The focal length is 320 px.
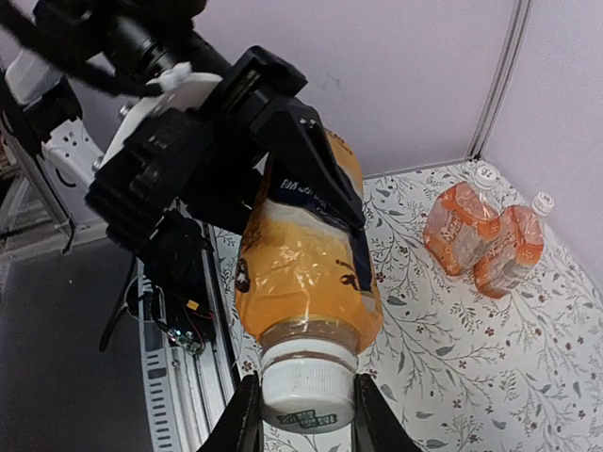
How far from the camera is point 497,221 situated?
15.92 inches

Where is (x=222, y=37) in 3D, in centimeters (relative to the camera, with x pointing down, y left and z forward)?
(-29.3, 12.5, 43.3)

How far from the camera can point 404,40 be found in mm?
522

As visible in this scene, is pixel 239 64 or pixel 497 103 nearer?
pixel 239 64

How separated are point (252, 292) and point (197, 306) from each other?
1.228ft

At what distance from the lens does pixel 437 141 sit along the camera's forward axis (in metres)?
0.744

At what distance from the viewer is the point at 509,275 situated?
0.407 metres

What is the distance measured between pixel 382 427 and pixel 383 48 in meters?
0.611

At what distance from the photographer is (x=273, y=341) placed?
0.321 ft

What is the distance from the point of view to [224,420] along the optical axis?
0.066 metres

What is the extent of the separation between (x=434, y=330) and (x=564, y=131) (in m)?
0.513

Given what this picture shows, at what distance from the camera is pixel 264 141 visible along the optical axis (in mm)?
141

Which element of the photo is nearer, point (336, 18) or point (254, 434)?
point (254, 434)

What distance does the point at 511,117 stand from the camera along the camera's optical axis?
64.6 cm

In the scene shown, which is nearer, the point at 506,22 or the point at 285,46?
the point at 285,46

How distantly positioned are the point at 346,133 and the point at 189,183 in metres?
0.539

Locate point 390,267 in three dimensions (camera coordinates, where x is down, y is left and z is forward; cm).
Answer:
(7.2, -14.7, 52.0)

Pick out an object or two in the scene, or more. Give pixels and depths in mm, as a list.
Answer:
- bottle (306, 282): 104 mm
- cap (308, 392): 79 mm
